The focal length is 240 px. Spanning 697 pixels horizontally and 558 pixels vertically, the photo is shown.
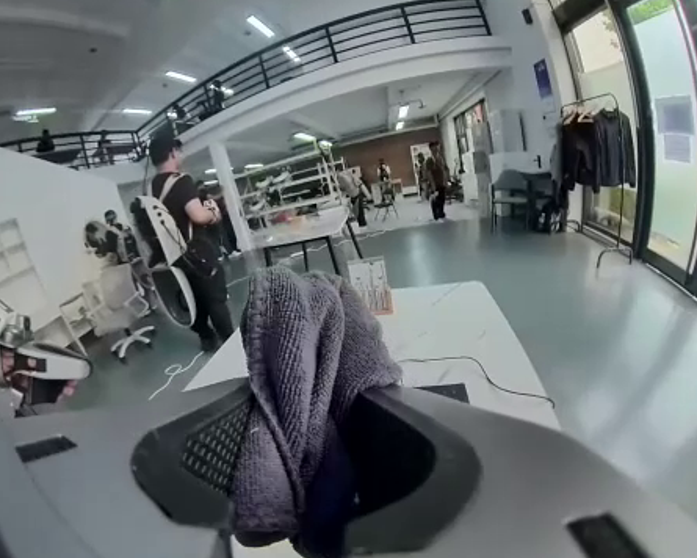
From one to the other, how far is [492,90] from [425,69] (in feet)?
5.51

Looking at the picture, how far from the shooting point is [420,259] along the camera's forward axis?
2.82m

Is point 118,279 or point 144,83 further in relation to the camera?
point 144,83

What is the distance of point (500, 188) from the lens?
2944 mm

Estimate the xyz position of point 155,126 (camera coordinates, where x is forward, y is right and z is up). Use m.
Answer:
(3.468, -4.114, 3.326)

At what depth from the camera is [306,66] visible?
9.710ft

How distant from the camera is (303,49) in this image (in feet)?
9.16

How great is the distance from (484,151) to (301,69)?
345.1cm

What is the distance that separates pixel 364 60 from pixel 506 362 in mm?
3994

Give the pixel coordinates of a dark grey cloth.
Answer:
(303,392)

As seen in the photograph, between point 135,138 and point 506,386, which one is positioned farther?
point 135,138

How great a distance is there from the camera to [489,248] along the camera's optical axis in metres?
2.68

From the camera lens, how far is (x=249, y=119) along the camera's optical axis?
126.54 inches

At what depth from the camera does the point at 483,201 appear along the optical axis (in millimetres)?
4183

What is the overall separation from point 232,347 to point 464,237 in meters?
3.37

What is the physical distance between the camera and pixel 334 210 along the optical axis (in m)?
2.36

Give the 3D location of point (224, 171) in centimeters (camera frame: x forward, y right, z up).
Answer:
(368.9, -224.6, 197.8)

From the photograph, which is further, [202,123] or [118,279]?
[202,123]
